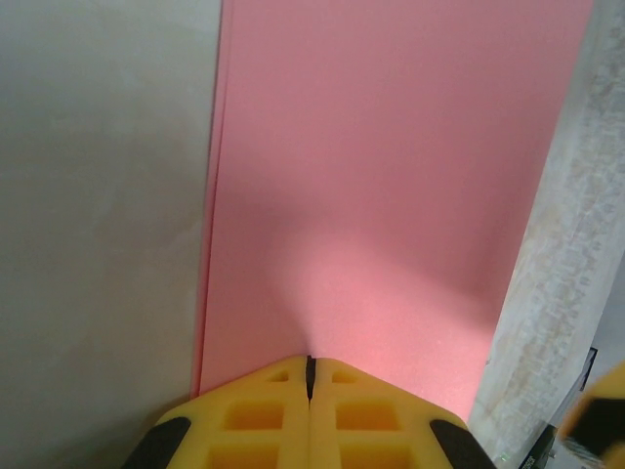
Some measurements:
Say the depth of pixel x=243, y=231.
Measured from the camera, pixel x=243, y=231 is 6.9 cm away.
Is pixel x=136, y=353 farther from the camera than pixel x=452, y=183?
No
How far do you reckon pixel x=243, y=231 is from pixel x=378, y=323?
Pixel x=243, y=231 and pixel x=378, y=323 sit about 5.9 cm from each other.
